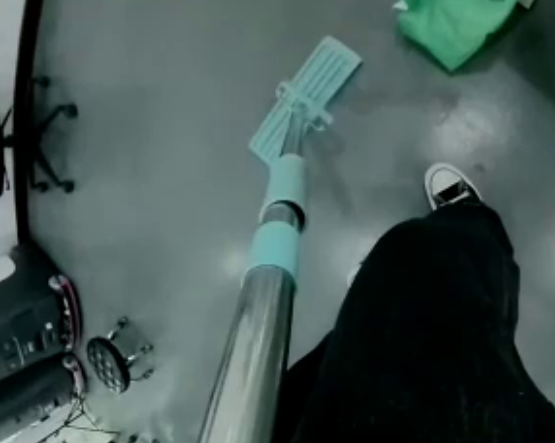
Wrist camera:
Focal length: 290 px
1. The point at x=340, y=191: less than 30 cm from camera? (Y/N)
N.
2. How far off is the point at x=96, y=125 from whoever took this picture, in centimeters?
120.2 cm.
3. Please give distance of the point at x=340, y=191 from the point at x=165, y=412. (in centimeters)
151.0 cm.
